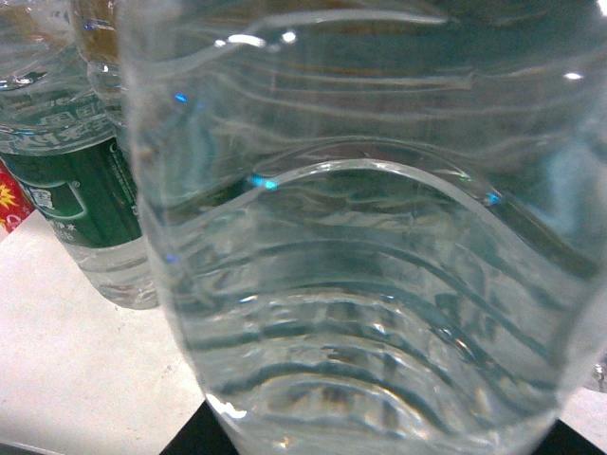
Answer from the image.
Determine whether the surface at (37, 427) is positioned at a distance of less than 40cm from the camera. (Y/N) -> Y
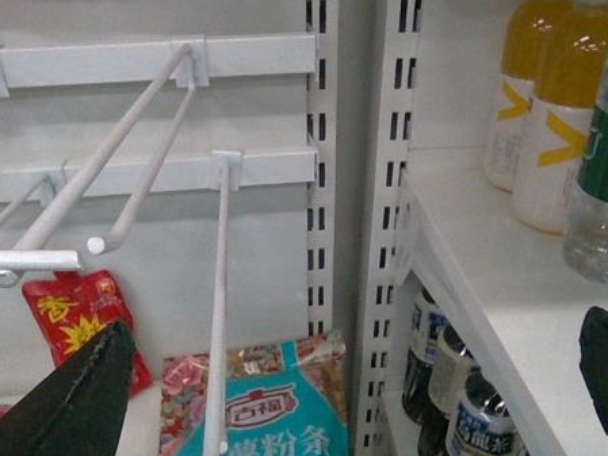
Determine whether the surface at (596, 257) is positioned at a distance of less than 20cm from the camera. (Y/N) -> N
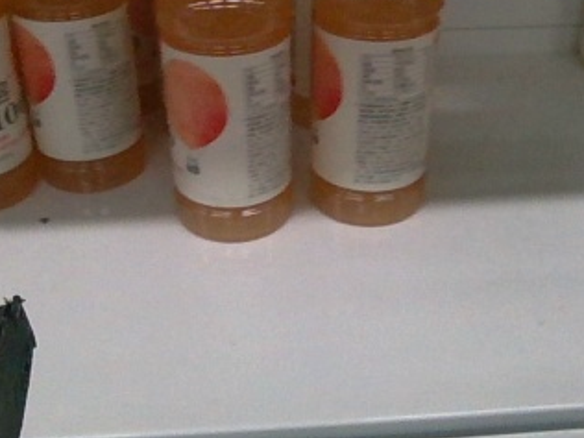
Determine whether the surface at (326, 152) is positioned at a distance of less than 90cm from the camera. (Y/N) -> Y
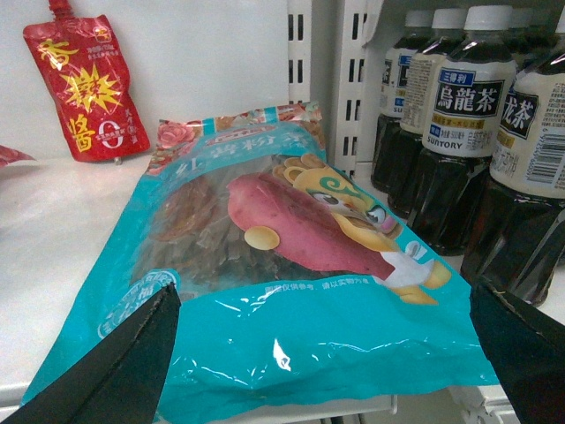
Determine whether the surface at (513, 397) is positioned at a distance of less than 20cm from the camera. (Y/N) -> Y
